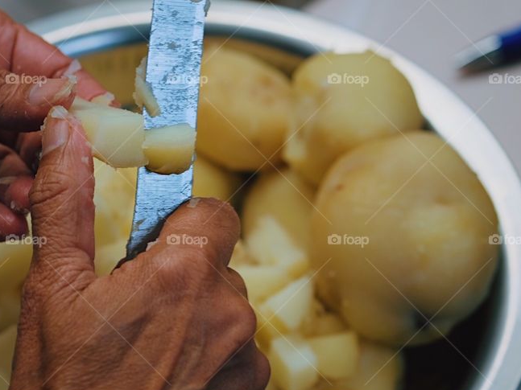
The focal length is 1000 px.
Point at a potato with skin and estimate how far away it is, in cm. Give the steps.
Position in the image: (403, 239)
Opposite edges: (402, 136), (405, 343)
Apparent size = √((405 - 402)² + (343 - 136)²) = 207 px
Physical size ≈ 7.8 cm
Distance from the camera = focal length · physical size / apparent size = 1000 · 7.8 / 207 = 37.7 cm
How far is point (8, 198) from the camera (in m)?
0.377
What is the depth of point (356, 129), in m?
0.399
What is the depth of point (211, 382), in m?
0.290
